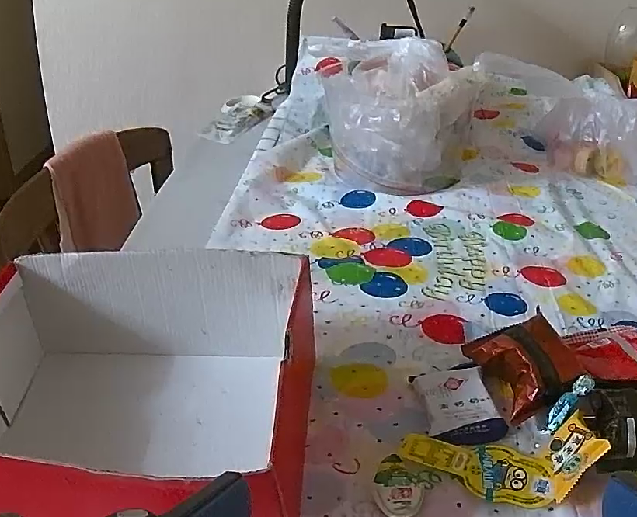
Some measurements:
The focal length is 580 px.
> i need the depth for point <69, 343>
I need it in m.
0.490 metres, roughly.
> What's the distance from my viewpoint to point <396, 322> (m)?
The depth is 0.516 metres.
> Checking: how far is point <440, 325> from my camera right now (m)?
Its depth is about 0.509 metres.
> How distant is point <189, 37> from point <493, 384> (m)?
0.964 metres
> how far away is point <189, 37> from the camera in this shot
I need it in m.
The depth is 1.109 metres.
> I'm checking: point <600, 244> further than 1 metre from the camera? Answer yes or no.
No
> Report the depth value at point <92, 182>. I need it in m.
Somewhere near 0.864 metres.
